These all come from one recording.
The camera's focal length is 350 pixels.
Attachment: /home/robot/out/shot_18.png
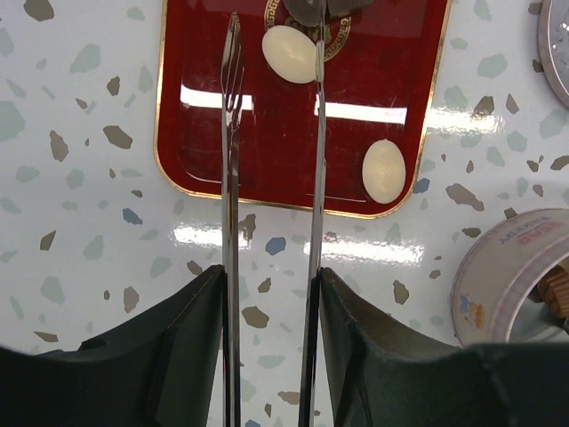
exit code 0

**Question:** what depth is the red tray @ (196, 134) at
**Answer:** 9 inches

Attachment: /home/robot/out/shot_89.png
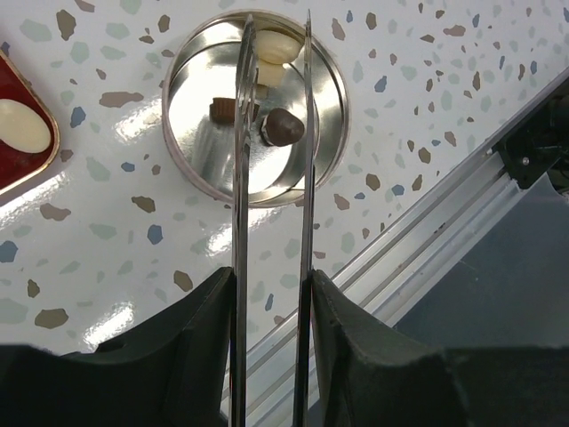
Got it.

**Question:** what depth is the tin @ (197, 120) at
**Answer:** 11 inches

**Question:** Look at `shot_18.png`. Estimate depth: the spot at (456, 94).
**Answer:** 9 inches

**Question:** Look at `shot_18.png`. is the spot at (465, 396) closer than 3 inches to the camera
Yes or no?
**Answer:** Yes

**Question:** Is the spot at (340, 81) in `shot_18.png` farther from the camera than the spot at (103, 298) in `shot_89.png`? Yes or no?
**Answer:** No

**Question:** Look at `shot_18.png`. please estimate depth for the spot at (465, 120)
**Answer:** 9 inches

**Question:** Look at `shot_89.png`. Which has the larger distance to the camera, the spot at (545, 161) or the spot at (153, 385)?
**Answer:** The spot at (545, 161)

